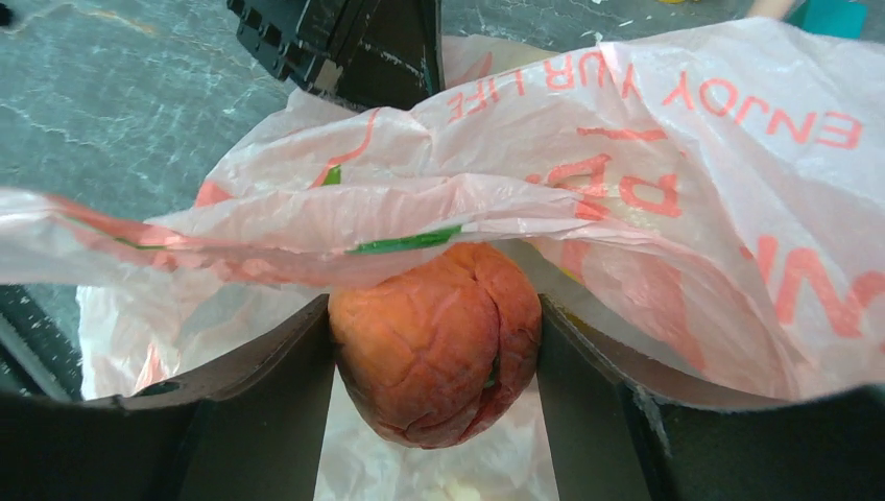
To place the bag at (678, 156) at the wrinkled orange-red fruit at (433, 350), the robot would have to move it horizontally to the left in the image.
the wrinkled orange-red fruit at (433, 350) is the destination; in depth from the camera, the bag at (678, 156) goes closer
The bag at (678, 156) is the target; the vertical direction the wrinkled orange-red fruit at (433, 350) needs to travel in the image is up.
